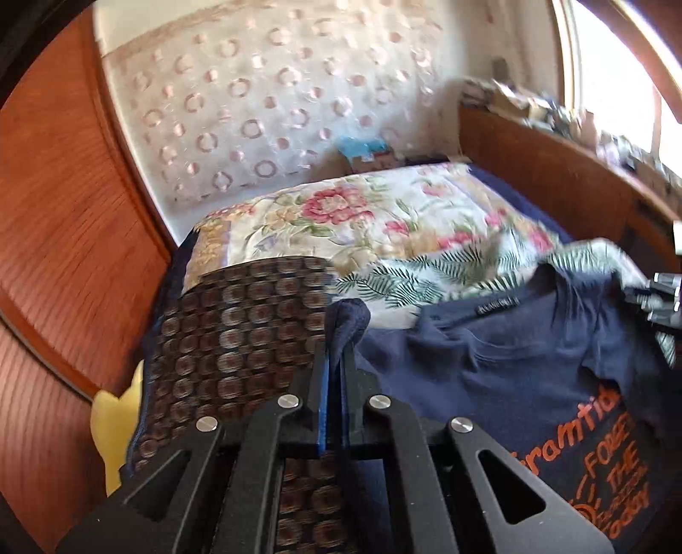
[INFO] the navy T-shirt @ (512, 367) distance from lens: 0.20 m.
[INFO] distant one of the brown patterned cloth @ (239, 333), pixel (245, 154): Pixel (245, 154).
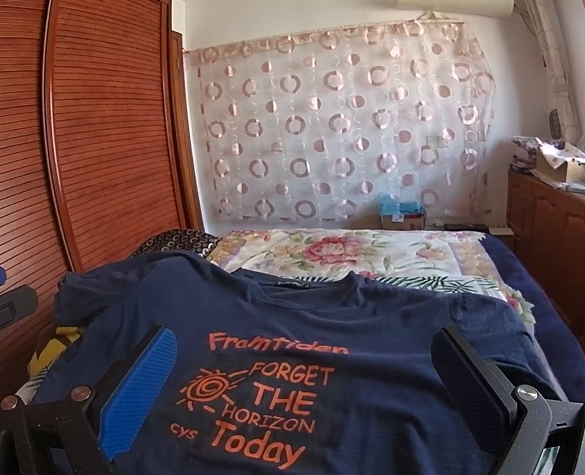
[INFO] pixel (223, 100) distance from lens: 2.21 m.
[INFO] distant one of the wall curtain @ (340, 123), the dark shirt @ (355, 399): The wall curtain.
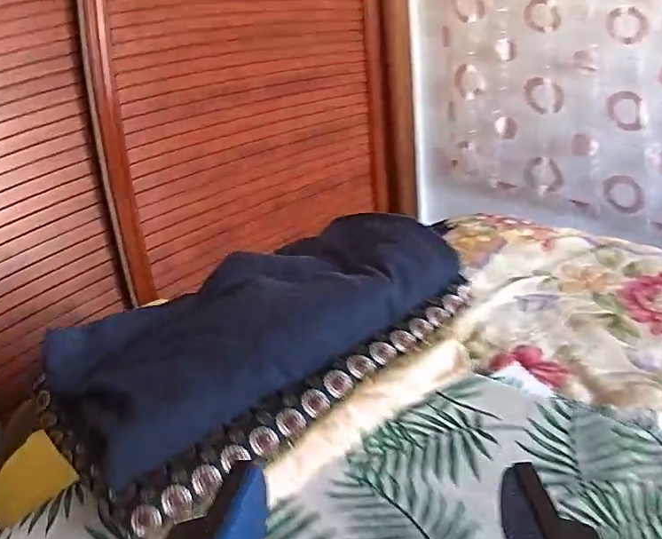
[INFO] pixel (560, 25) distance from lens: 1.72 m.
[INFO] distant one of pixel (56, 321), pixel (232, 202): Pixel (232, 202).
